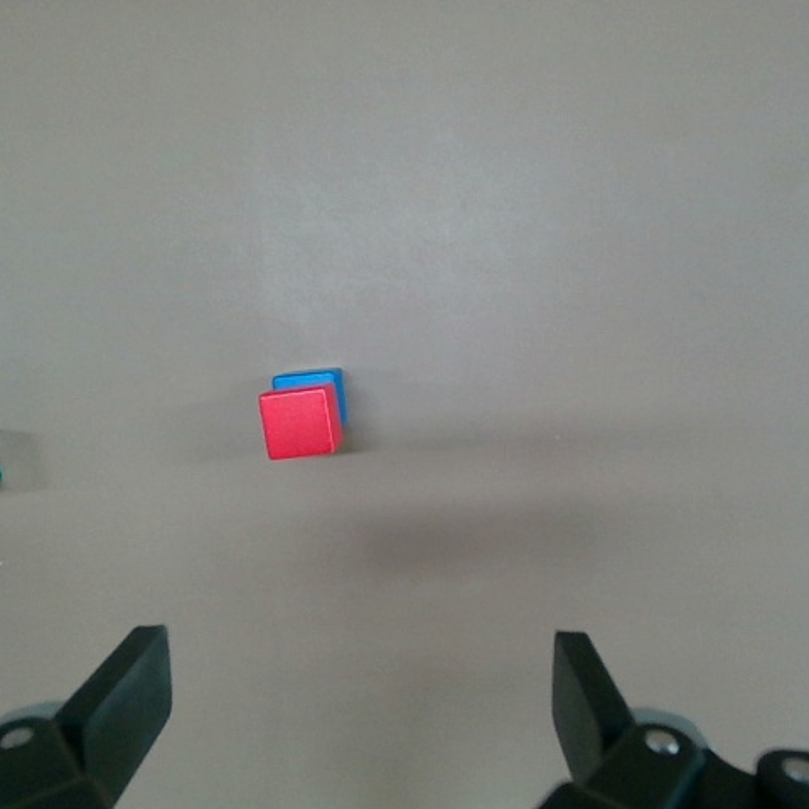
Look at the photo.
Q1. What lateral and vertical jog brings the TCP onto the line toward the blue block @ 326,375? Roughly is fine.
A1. Left by 53 mm; up by 44 mm

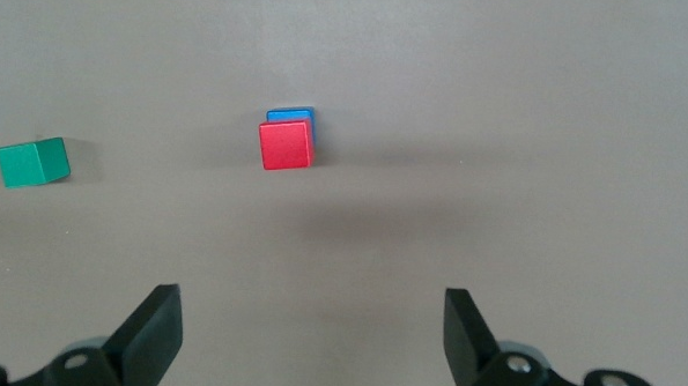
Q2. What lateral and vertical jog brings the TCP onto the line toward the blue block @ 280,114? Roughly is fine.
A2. Left by 61 mm; up by 42 mm

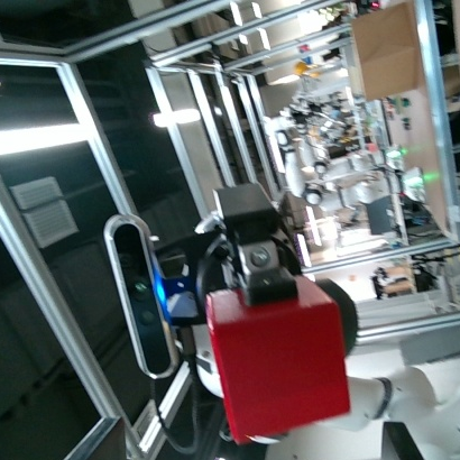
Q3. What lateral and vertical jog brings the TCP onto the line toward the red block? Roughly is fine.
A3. Right by 8 mm; up by 26 mm

